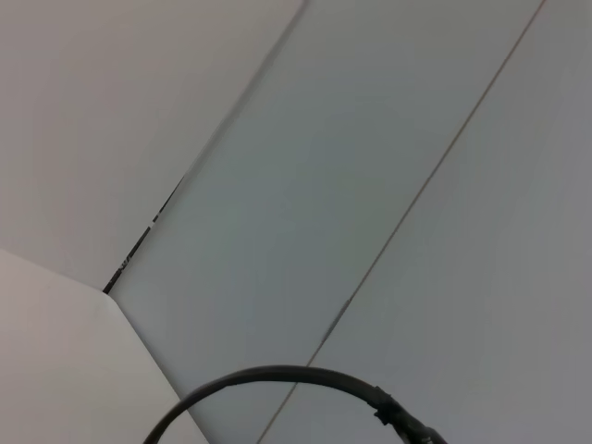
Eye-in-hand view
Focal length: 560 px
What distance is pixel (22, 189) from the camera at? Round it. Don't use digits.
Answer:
seventy centimetres
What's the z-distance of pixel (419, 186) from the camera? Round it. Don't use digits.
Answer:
fifty-five centimetres
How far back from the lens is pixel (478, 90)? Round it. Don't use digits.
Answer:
fifty-five centimetres
